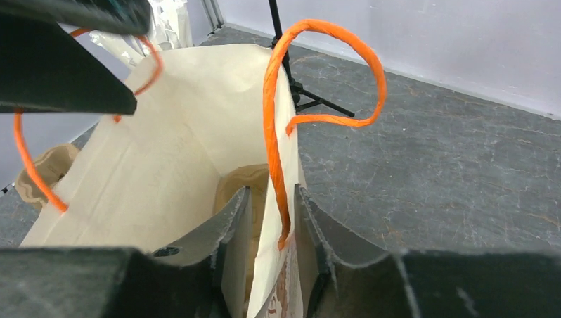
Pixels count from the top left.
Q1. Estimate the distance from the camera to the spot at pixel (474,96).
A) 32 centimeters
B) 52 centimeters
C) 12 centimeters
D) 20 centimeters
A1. B

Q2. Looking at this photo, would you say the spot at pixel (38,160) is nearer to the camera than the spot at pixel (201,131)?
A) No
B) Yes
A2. A

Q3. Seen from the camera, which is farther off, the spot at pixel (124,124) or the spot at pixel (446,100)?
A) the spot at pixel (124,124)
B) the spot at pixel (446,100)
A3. B

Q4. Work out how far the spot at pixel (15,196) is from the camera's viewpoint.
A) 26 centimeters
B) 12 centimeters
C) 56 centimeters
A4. C

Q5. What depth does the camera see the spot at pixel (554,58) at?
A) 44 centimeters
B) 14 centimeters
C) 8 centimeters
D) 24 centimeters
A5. A

